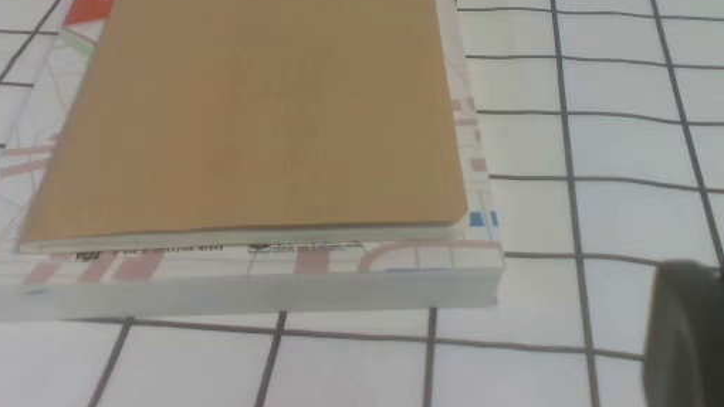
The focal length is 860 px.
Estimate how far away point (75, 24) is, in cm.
38.2
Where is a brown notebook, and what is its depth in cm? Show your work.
Location: (263, 102)
Opposite edges: (81, 89), (445, 74)
Apparent span = √((445 - 81)² + (89 - 74)²) = 364 px
Physical span ≈ 14.2 cm
Distance = focal length × physical span / apparent span = 860 × 14.2 / 364 = 33.5 cm
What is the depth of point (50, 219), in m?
0.28
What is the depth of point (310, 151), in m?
0.30
